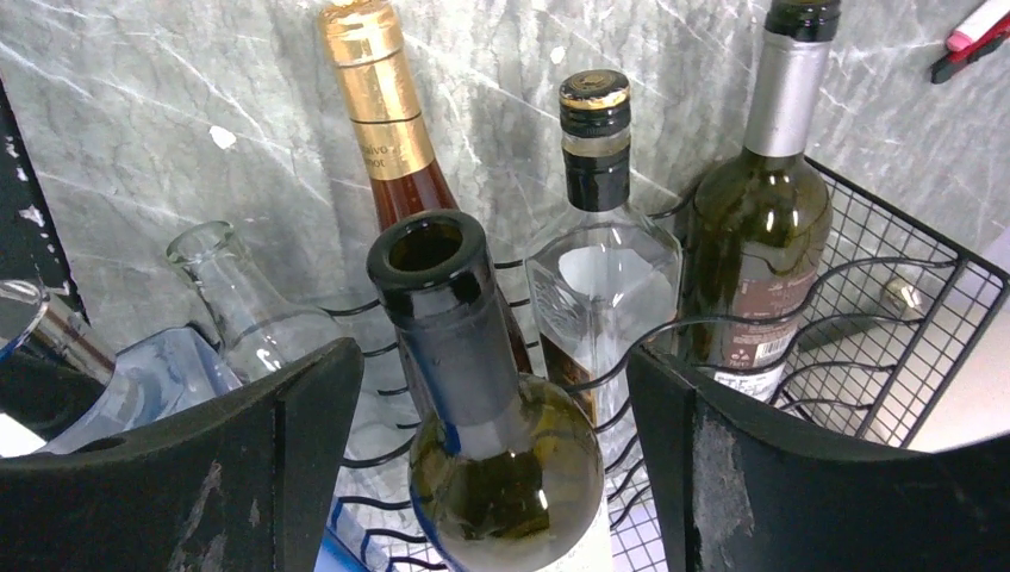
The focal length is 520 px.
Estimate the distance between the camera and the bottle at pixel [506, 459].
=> 16.5 cm
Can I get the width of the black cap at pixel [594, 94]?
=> 2.7 cm
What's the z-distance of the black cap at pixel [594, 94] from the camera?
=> 19.8 cm
